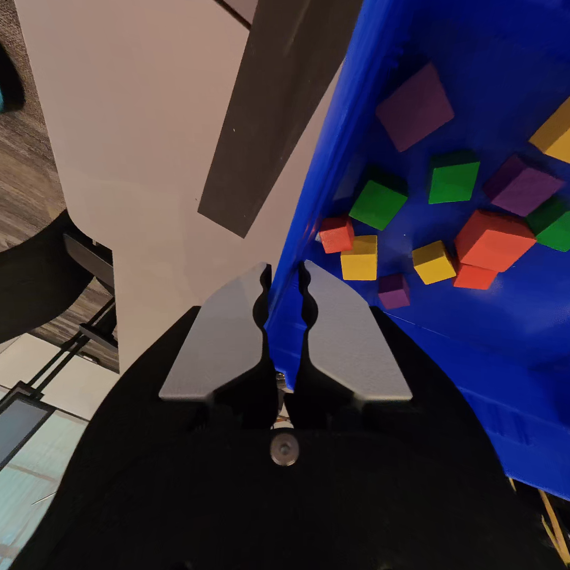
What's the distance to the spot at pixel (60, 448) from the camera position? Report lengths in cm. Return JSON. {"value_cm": 329.0}
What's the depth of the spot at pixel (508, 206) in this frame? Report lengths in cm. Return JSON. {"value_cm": 12.6}
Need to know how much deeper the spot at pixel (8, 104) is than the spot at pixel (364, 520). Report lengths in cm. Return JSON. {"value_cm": 90.3}
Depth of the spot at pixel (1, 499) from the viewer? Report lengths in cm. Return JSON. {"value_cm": 288.8}
